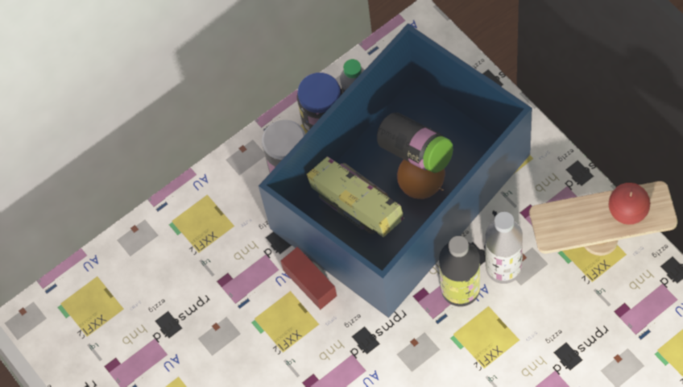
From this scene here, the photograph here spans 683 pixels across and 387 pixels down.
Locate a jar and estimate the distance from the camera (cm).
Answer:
[414,143], 291.5 cm

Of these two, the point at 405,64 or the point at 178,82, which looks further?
the point at 178,82

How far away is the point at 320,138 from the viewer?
2.946 m

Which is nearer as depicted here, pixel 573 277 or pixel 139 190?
pixel 573 277

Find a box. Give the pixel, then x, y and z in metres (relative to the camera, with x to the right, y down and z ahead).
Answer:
(355, 197), at (0.023, 0.006, 2.890)

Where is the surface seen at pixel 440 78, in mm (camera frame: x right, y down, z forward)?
(169, -195, 3042)

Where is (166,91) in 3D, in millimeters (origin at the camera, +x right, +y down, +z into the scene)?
(-321, -186, 3283)

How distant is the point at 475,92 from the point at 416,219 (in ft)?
0.771

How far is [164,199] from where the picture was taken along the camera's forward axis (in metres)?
3.069

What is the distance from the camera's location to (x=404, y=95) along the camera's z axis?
3116 millimetres

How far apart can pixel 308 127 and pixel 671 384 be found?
750 mm

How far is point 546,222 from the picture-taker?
2.895 metres

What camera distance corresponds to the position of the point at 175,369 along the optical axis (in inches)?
115.57

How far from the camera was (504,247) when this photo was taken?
2.830 m

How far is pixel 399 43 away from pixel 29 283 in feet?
3.125

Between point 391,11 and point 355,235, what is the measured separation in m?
1.231

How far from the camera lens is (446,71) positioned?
3002 mm

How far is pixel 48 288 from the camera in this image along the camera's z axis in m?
3.015

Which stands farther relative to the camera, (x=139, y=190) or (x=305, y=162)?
(x=139, y=190)
